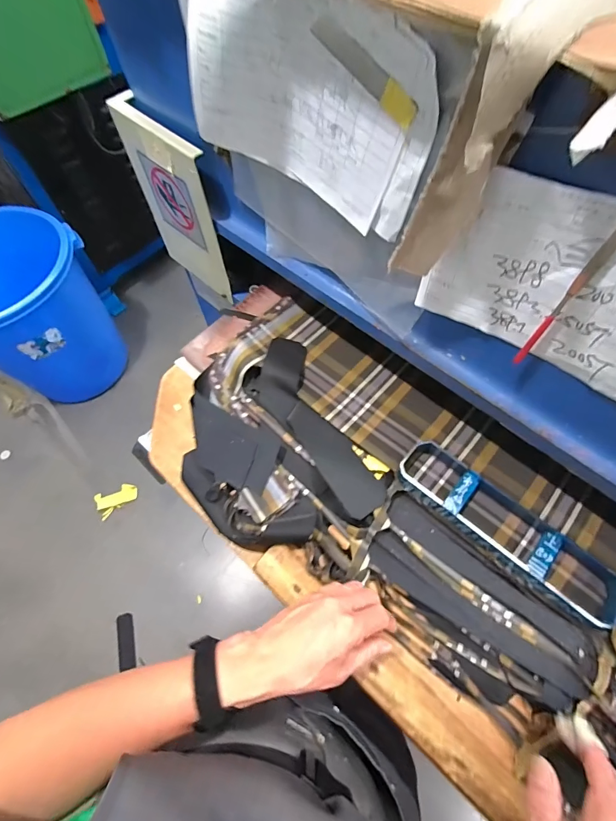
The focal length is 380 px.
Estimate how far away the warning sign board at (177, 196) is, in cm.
61.8
